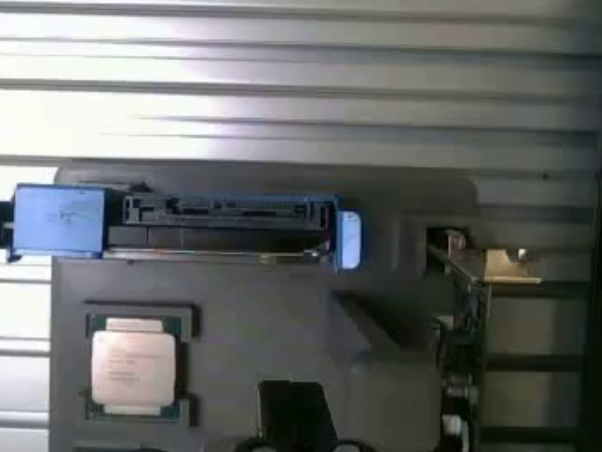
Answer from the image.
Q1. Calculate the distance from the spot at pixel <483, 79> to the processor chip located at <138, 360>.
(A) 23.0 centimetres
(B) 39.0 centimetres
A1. A

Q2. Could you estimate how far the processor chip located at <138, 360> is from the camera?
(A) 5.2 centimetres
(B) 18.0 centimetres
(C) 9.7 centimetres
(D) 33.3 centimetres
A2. D

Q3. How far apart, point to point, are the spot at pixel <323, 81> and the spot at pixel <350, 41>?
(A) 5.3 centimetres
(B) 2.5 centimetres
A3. B

